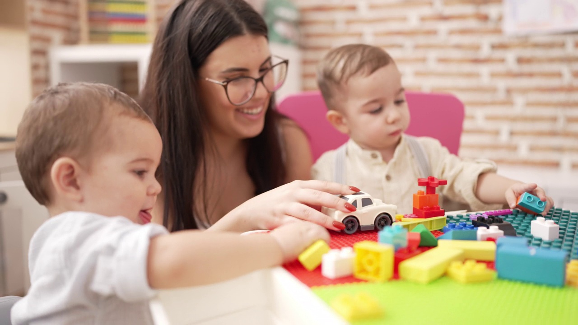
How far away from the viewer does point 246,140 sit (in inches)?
58.2

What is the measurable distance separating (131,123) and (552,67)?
2.36m

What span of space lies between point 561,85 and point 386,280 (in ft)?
7.69

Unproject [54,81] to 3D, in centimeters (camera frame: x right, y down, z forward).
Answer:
(-129, -44, 271)

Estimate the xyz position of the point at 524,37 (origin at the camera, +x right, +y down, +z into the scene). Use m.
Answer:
(1.19, -0.63, 2.49)

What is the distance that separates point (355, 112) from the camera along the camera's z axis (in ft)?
4.34

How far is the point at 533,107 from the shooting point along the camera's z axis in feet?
8.31

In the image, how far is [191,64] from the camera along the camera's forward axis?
1.23 metres

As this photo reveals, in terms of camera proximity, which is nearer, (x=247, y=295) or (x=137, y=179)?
(x=247, y=295)

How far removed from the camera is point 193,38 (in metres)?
1.20

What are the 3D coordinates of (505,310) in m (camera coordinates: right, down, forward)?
(0.21, 0.14, 0.47)

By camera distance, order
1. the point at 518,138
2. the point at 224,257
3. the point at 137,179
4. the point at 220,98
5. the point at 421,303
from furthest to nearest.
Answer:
the point at 518,138 > the point at 220,98 > the point at 137,179 > the point at 224,257 > the point at 421,303

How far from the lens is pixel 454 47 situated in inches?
104

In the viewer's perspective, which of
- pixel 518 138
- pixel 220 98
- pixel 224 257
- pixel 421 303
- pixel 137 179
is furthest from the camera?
pixel 518 138

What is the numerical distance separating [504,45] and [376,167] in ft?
5.31

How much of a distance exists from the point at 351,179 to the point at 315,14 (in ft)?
6.07

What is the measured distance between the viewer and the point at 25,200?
131 cm

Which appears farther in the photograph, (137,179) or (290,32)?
(290,32)

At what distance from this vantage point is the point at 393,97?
1.29 metres

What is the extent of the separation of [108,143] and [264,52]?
2.04 ft

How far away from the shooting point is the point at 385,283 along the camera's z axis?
0.54 m

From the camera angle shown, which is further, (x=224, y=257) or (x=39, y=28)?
(x=39, y=28)

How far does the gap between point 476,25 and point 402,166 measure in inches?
63.6
